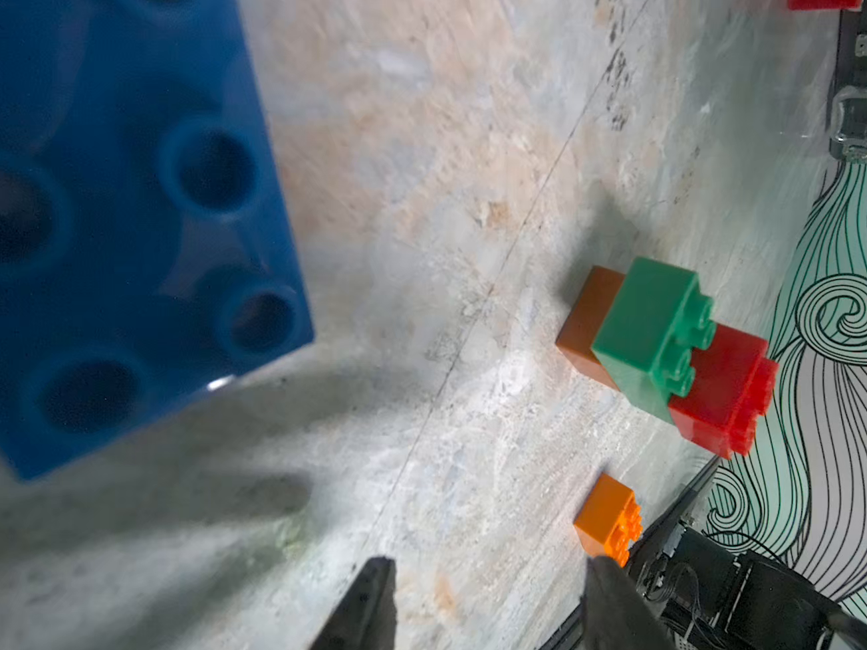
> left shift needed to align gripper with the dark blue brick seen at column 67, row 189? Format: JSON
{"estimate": true}
